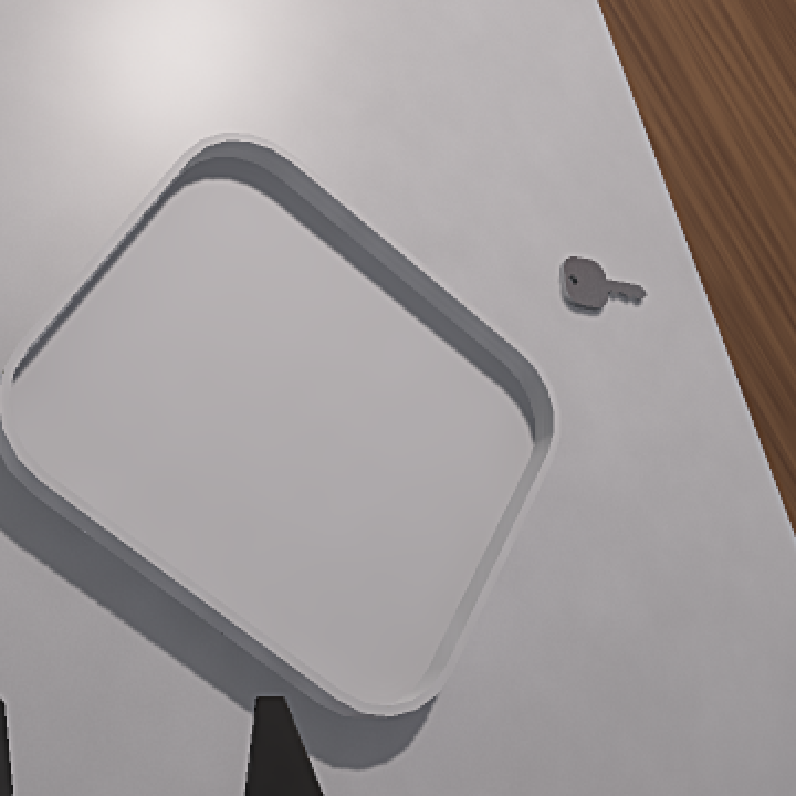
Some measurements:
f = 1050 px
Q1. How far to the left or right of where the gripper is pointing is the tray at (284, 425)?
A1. 1.3 centimetres right.

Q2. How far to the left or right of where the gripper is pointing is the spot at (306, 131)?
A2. 1.9 centimetres right.

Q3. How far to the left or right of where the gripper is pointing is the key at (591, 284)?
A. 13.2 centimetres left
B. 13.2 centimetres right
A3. B

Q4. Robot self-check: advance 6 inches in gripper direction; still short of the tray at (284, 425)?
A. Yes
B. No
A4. A

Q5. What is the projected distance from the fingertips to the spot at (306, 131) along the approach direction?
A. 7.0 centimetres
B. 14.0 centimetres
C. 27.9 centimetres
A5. C

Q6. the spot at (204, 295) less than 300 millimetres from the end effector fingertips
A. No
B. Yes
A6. B

